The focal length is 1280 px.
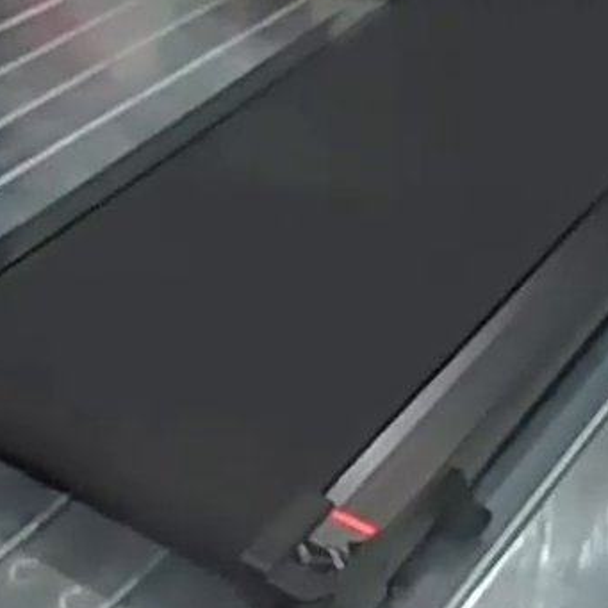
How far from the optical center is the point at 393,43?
1.38m

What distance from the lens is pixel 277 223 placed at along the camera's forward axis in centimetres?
118.3

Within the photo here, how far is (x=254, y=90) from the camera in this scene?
1.31 metres

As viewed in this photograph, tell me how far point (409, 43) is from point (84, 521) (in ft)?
2.15

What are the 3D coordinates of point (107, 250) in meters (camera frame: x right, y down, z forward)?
(-0.172, -0.047, 1.141)

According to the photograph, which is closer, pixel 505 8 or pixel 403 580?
pixel 403 580

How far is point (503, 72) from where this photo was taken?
1314mm

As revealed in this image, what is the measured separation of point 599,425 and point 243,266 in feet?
1.18

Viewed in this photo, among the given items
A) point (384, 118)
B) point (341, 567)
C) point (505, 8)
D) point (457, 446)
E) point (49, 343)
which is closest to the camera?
point (341, 567)

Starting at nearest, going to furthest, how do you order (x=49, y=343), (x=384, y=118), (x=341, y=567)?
1. (x=341, y=567)
2. (x=49, y=343)
3. (x=384, y=118)

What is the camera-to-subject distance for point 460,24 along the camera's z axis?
1408 mm

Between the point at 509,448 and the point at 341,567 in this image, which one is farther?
the point at 509,448

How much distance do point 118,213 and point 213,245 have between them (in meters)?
0.09

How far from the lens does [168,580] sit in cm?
93.4

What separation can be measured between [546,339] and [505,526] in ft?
0.56

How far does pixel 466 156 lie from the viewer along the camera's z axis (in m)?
1.22

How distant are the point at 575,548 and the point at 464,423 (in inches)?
4.65

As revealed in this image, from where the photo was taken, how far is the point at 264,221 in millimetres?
1182

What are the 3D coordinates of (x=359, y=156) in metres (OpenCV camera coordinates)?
(0.053, -0.142, 1.224)

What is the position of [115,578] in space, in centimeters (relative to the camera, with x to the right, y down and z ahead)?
(-13.6, 19.9, 93.5)

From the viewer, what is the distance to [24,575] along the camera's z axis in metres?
0.94

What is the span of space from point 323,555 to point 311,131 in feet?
1.76
